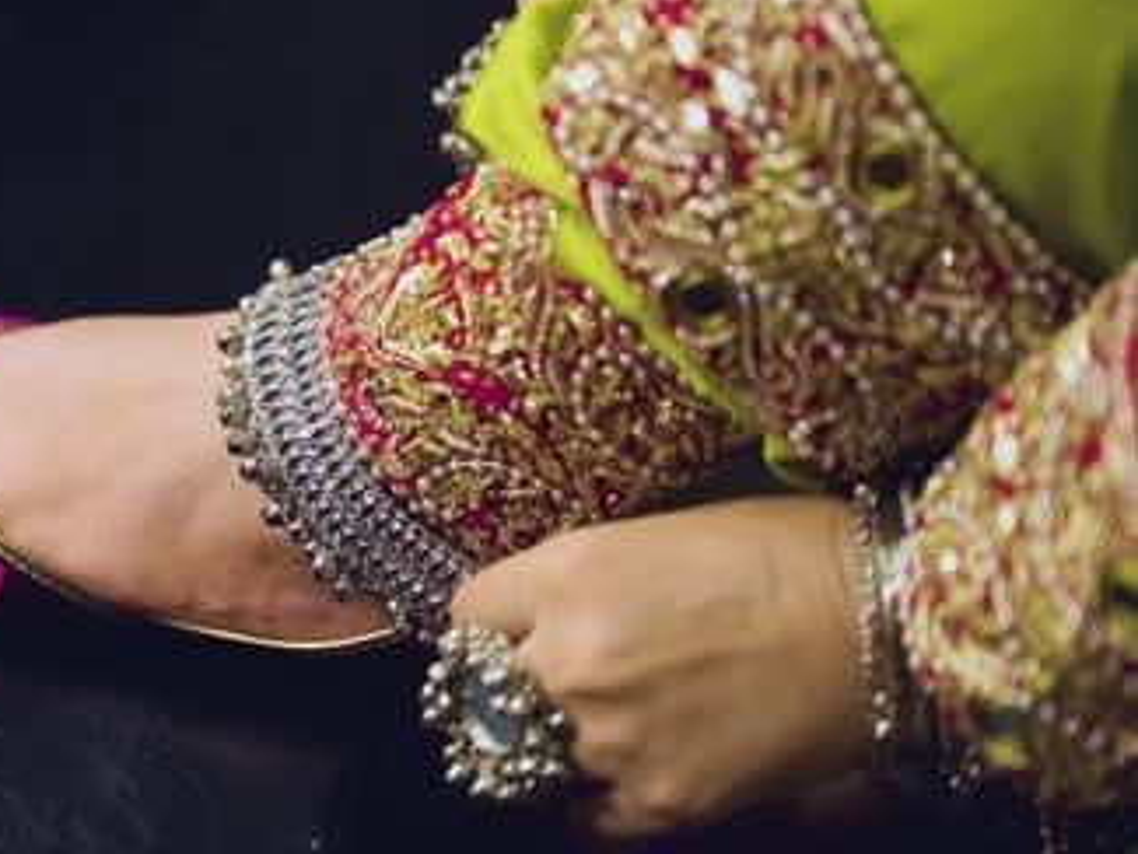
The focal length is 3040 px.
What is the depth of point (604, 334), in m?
0.710
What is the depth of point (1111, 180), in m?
0.634
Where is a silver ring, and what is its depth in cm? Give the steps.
Location: (495, 719)
Edge pixels: (442, 638), (544, 796)
Span in the image = √((544 − 442)² + (796 − 638)²) = 188 px
True span ≈ 4.3 cm
Depth = focal length × true span ÷ span in the image = 3040 × 4.3 ÷ 188 = 69.5 cm
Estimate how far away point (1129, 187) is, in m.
0.637
